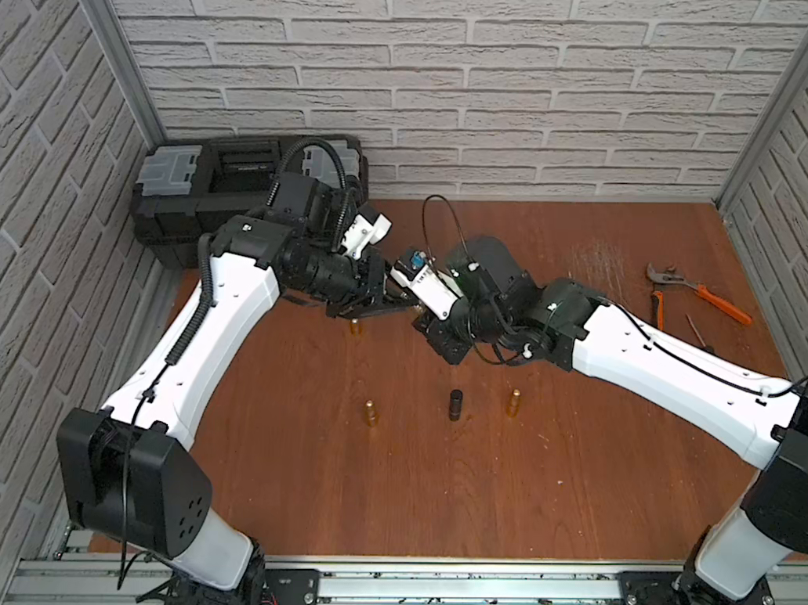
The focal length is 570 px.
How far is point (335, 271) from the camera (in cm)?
66.3
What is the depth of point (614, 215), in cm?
121.0
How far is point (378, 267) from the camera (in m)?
0.699
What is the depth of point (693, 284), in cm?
107.9
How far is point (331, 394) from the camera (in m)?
0.949
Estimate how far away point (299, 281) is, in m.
0.646
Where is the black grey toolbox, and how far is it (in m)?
(219, 178), 1.026 m
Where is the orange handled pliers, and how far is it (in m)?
(661, 280), 1.092 m
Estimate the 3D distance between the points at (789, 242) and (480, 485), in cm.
73.0
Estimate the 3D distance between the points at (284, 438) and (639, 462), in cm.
55.9
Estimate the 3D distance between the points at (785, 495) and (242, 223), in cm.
53.1
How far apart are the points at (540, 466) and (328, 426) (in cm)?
33.8
